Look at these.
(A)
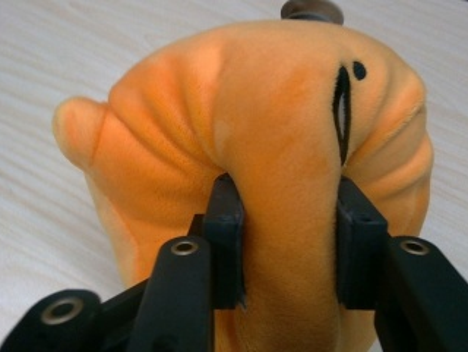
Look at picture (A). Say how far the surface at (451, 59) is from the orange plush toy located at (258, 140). Approx. 224 mm
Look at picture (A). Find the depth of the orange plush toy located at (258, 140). Approx. 83 mm
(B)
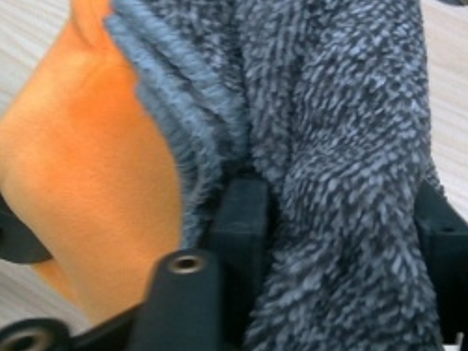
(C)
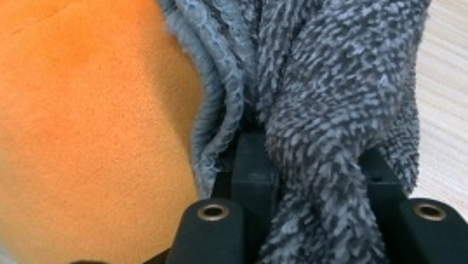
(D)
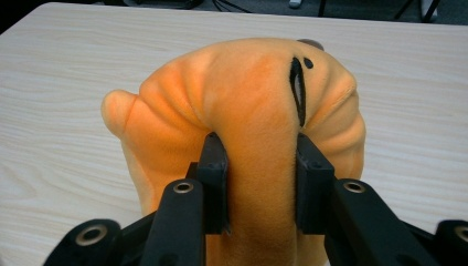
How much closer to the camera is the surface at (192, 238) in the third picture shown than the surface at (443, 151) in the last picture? 175 mm
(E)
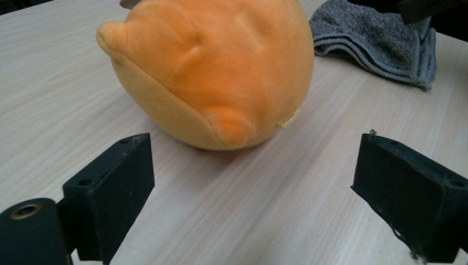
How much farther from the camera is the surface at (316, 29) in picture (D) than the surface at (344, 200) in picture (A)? 290 mm
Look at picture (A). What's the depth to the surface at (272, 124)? Approx. 82 mm
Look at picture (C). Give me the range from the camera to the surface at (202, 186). Approx. 97 mm
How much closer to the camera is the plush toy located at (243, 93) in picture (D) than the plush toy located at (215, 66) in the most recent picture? 43 mm
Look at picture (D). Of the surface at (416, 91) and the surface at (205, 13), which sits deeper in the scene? The surface at (205, 13)
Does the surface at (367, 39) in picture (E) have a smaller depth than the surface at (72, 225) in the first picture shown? Nope
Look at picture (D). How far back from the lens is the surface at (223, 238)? Approx. 85 mm
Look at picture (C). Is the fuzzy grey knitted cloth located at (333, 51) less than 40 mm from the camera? Nope
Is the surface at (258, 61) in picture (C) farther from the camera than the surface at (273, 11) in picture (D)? Nope
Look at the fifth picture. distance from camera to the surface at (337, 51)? Approx. 291 mm
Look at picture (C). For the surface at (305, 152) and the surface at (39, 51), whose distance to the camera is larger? The surface at (39, 51)
